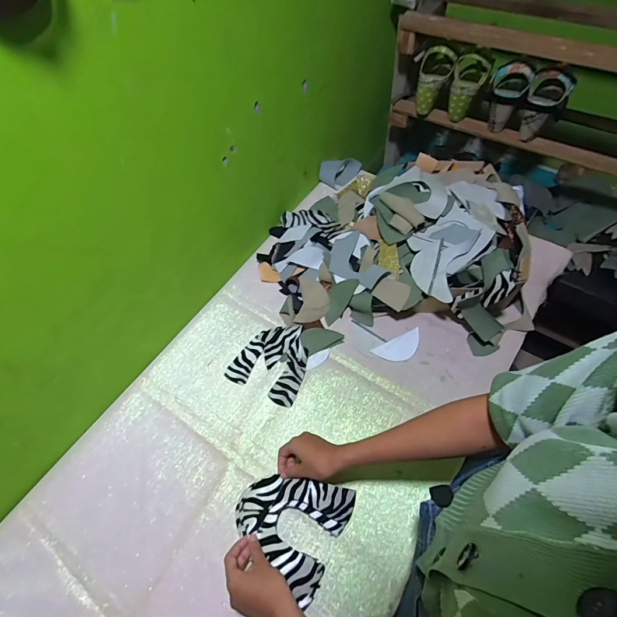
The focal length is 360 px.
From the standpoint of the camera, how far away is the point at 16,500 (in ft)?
2.075

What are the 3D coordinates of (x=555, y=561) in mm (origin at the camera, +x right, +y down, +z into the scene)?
(150, 153, 219)

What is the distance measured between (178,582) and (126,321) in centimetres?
43.7

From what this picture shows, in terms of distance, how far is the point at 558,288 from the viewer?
923mm

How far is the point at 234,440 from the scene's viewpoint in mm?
667

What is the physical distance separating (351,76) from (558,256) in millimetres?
727

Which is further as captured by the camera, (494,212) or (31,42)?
(494,212)

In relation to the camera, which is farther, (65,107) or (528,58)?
(528,58)

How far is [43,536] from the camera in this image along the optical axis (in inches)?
23.89

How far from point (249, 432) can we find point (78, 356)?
325 mm

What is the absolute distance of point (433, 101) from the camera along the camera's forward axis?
92.8cm

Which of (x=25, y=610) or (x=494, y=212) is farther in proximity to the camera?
(x=494, y=212)

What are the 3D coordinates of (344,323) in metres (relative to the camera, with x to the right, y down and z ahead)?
(0.078, 0.032, 0.768)

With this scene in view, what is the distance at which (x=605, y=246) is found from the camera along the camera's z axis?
95.9 cm

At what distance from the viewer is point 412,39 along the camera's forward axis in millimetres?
843

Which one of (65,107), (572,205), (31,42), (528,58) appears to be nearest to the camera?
(31,42)

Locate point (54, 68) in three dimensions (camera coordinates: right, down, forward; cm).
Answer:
(-28.0, -26.5, 39.8)

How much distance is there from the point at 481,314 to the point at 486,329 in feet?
0.114

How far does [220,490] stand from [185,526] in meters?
0.074

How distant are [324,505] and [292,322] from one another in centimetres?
34.7

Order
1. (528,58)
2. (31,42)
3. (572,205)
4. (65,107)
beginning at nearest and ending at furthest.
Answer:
(31,42), (65,107), (528,58), (572,205)

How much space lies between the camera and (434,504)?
433 millimetres

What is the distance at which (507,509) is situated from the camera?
0.868 feet
